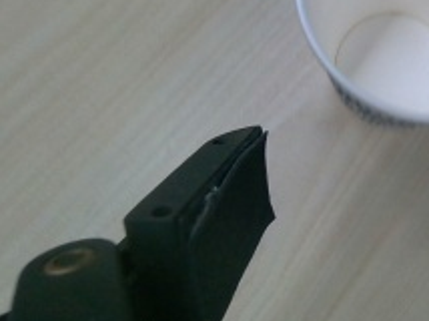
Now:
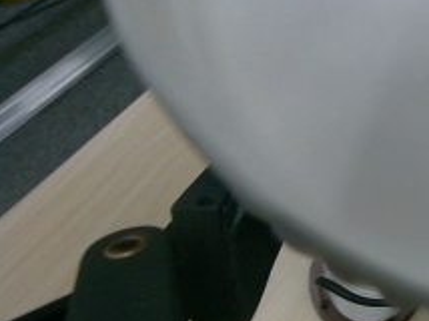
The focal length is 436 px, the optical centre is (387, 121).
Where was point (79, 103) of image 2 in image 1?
out of view
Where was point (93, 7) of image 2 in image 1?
out of view
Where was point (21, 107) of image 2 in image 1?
out of view
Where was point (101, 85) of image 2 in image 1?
out of view
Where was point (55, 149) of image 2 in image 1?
out of view
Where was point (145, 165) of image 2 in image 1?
out of view
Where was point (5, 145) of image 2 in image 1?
out of view
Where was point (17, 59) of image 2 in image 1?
out of view
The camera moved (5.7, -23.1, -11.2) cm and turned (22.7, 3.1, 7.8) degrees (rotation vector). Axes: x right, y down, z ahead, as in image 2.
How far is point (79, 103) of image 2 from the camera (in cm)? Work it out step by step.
Same point in image 1: out of view, so can't triangulate
Depth ≈ 119.7 cm
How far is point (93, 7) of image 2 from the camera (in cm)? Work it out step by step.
Same point in image 1: out of view, so can't triangulate
Depth ≈ 139.5 cm
